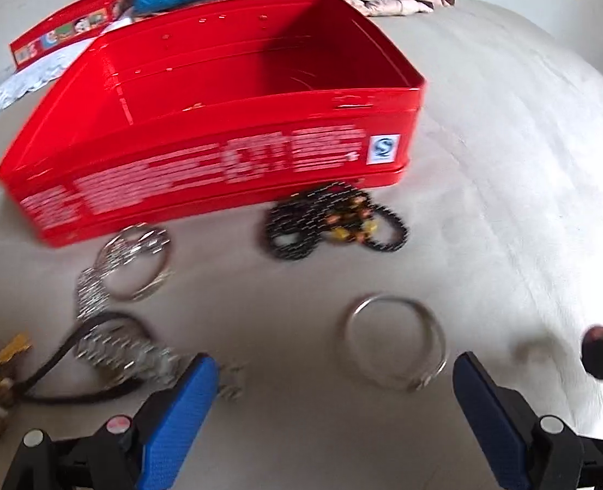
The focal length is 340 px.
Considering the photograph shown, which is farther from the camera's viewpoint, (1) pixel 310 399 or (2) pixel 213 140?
(2) pixel 213 140

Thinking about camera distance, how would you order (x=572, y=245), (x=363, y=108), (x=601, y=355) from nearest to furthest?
1. (x=601, y=355)
2. (x=363, y=108)
3. (x=572, y=245)

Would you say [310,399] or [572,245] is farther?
[572,245]

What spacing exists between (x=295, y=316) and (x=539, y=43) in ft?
2.208

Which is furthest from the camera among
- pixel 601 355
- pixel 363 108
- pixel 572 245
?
pixel 572 245

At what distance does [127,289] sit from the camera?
0.163 meters

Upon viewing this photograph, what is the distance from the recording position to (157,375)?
13.0 cm

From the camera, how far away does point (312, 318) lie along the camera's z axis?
0.152 metres

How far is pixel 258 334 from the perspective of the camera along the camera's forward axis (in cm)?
14.8

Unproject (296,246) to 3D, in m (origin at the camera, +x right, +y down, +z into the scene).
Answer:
(-0.003, 0.001, 0.172)

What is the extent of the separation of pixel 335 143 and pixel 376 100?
31mm

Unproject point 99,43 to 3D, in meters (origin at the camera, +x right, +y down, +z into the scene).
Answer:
(-0.212, -0.209, 0.250)

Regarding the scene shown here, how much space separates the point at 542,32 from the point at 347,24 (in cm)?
63.8

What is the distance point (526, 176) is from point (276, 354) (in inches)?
8.53

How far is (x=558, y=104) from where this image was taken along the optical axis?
0.285 meters

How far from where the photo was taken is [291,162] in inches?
6.74

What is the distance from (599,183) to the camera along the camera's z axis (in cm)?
21.1

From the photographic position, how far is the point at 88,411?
4.91 inches

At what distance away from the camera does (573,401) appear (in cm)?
11.6

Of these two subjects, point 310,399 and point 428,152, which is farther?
point 428,152

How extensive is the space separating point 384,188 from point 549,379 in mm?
145

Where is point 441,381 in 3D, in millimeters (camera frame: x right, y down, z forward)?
(62, 61, 131)

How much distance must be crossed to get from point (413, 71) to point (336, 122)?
0.180ft
